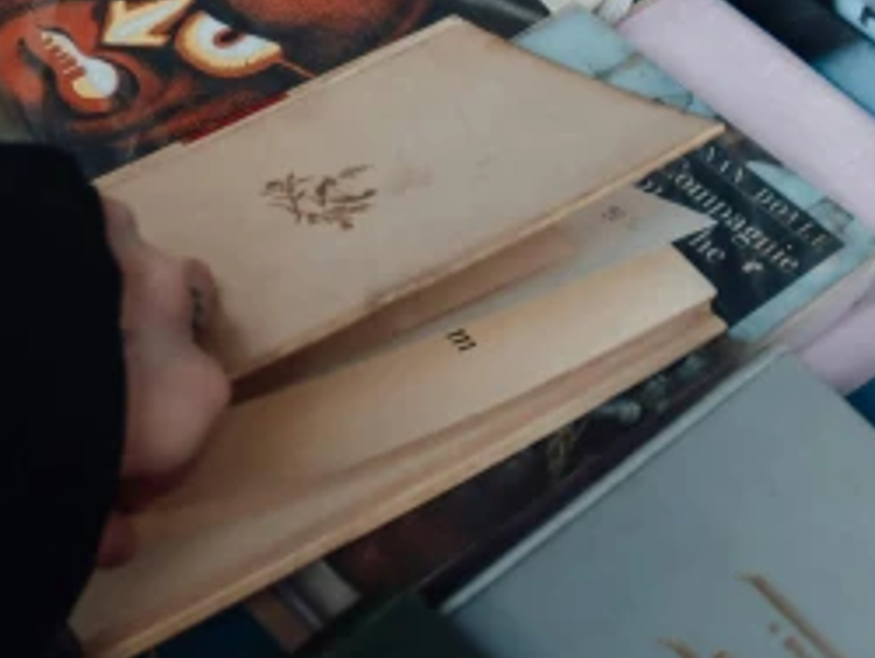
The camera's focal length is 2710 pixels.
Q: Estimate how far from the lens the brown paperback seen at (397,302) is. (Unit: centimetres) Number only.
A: 74.5
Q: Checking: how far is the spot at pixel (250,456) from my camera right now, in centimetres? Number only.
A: 72.7
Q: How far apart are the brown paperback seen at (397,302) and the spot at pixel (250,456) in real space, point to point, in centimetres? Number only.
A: 5.9
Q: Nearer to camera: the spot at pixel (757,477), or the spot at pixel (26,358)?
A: spot at pixel (26,358)
